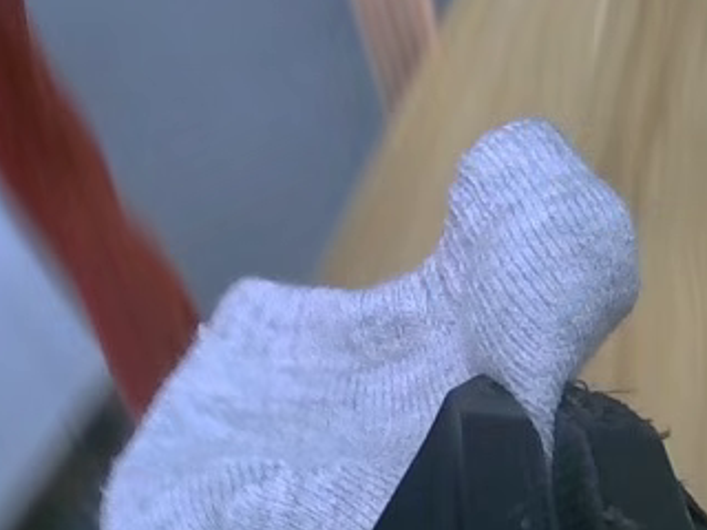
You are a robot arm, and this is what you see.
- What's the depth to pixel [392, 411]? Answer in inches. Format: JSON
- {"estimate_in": 4.3}
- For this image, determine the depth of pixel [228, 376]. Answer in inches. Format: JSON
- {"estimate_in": 5.2}
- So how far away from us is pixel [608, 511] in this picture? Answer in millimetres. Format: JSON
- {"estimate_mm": 66}
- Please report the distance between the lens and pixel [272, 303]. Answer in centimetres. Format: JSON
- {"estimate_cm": 14.2}
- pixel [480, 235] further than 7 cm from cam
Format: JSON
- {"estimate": true}
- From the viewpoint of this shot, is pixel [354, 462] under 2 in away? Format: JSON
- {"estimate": false}
